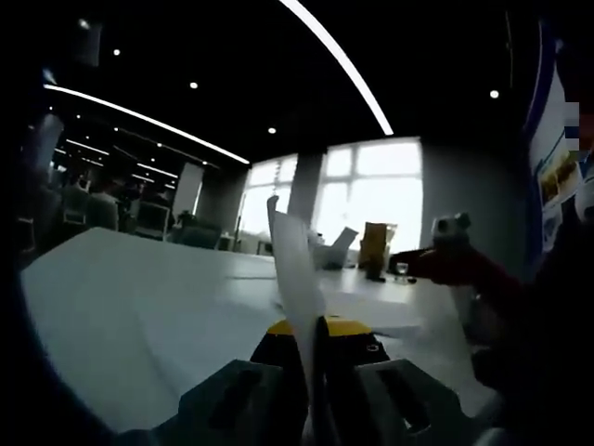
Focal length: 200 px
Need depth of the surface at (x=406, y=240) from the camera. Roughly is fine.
2.3 metres
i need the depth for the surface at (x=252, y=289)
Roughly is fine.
0.4 metres
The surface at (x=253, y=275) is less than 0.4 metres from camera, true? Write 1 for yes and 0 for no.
0
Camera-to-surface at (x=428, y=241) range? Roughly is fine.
2.1 metres
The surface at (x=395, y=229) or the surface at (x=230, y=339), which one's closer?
The surface at (x=230, y=339)
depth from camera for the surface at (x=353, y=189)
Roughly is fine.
3.0 metres
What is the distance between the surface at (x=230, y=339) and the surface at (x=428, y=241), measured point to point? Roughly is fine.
2.5 metres
